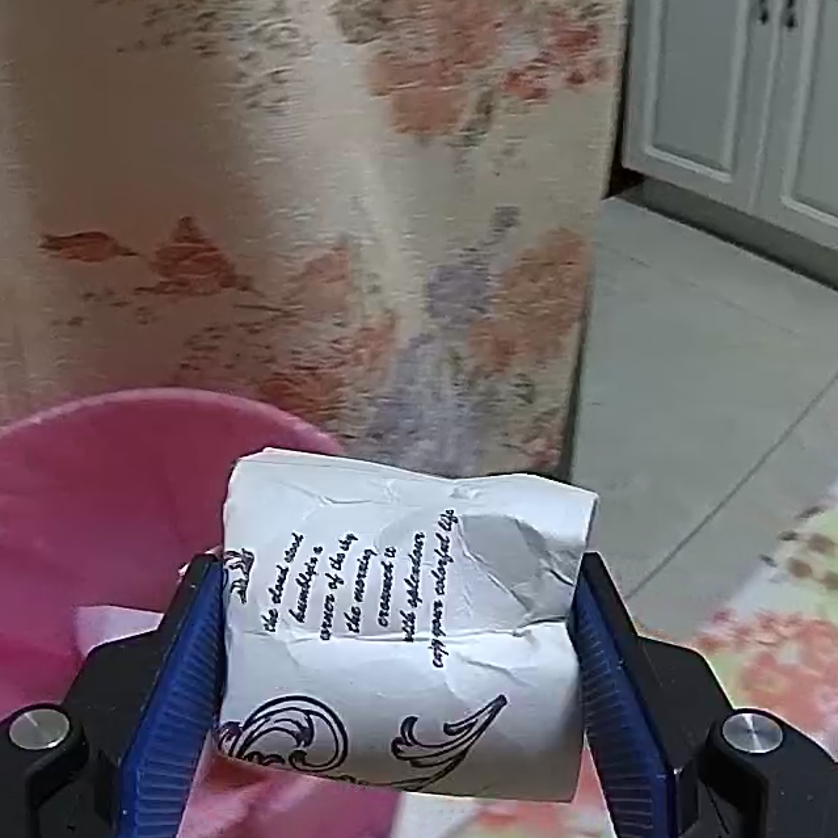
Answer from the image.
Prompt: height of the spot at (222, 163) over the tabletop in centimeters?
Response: 17.0

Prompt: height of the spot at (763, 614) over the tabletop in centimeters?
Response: 0.0

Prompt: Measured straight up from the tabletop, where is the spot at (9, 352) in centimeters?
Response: 10.2

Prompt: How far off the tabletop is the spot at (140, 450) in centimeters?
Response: 4.7

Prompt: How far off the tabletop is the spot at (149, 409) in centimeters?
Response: 7.0

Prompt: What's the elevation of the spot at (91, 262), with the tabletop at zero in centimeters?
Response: 13.0

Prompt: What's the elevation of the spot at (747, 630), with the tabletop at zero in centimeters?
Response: 0.0

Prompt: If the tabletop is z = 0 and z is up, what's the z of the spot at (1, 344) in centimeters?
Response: 10.8

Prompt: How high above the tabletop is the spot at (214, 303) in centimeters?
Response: 10.0

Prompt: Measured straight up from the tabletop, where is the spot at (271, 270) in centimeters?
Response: 11.2

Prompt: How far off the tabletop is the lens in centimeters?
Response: 29.8

